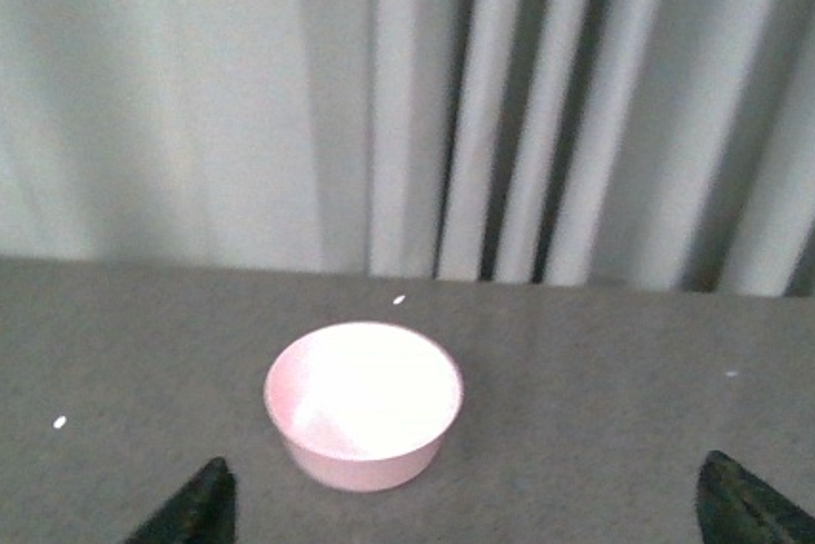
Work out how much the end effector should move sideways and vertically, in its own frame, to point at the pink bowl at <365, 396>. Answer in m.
Left: 0.034m, down: 0.247m
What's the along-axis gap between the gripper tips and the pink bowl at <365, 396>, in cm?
Approximately 34.7cm
